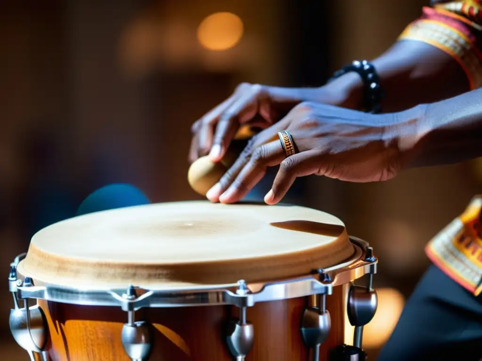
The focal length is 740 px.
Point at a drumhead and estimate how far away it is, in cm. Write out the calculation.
Pixel: (186, 246)
Edge pixels: (27, 254), (347, 237)
Size in the image = sqrt((347 - 27)^2 + (254 - 237)^2) = 320 px
Real size: about 24.8 cm
Distance from the camera = focal length * real size / size in the image = 740 * 24.8 / 320 = 57.4 cm
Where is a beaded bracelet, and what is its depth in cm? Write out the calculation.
Pixel: (368, 82)
Edge pixels: (352, 62), (381, 110)
Size in the image = sqrt((381 - 352)^2 + (110 - 62)^2) = 56 px
Real size: about 6.0 cm
Distance from the camera = focal length * real size / size in the image = 740 * 6.0 / 56 = 79.3 cm
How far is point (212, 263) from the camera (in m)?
0.53
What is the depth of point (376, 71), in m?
0.80
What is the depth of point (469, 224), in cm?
73.7
